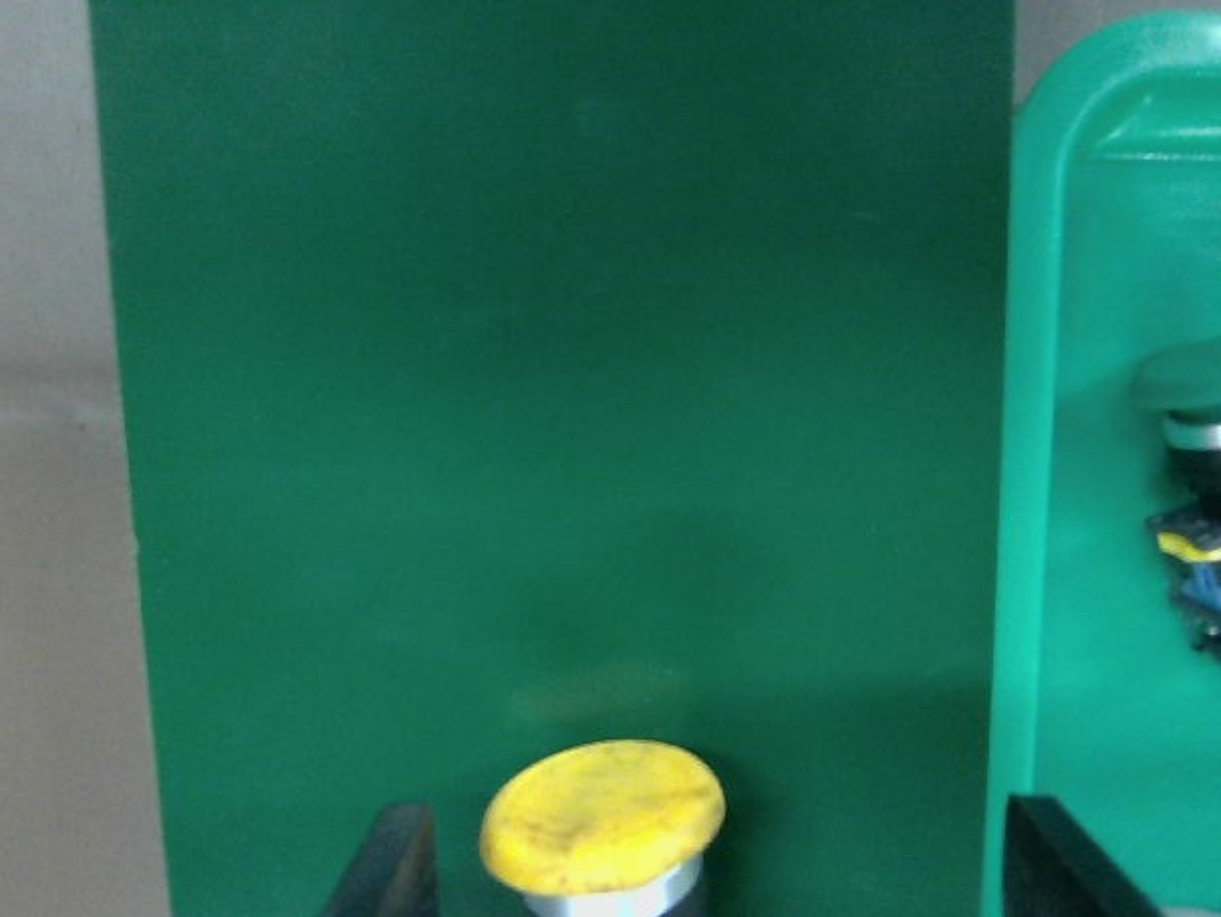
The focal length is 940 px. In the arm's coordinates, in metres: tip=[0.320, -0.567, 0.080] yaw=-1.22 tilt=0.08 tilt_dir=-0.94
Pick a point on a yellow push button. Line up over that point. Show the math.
Yellow push button: at (601, 817)
Where the gripper would land: (713, 821)
Error right in the image: about -0.019 m
Error up in the image: about 0.006 m
Image right, in the arm's axes = (cos(yaw), sin(yaw)) = (cos(-1.22), sin(-1.22)) = (0.344, -0.939)
Image up, in the arm's axes = (-sin(yaw), cos(yaw)) = (0.939, 0.344)
Move = error right * image right + error up * image up = -0.019 * (0.344, -0.939) + 0.006 * (0.939, 0.344) = (-0.001, 0.020) m
Goal = tip + move = (0.320, -0.567) + (-0.001, 0.020) = (0.319, -0.547) m
Distance to move = sqrt((-0.001)^2 + 0.020^2) = 0.02002 m
Lined up before moving (within 0.02 m)? 0.02002 >= 0.02, so no
